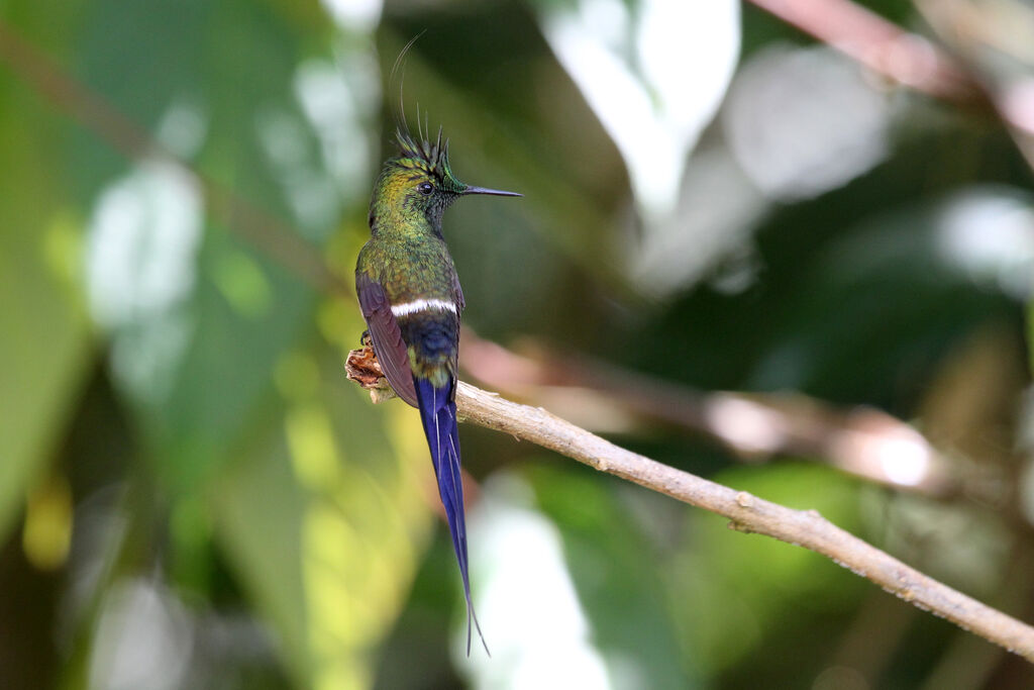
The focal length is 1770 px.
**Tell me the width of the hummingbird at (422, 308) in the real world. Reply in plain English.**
The physical width of the hummingbird at (422, 308) comes out to 19 mm.

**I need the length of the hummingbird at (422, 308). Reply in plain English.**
In real life, the hummingbird at (422, 308) is about 98 mm long.

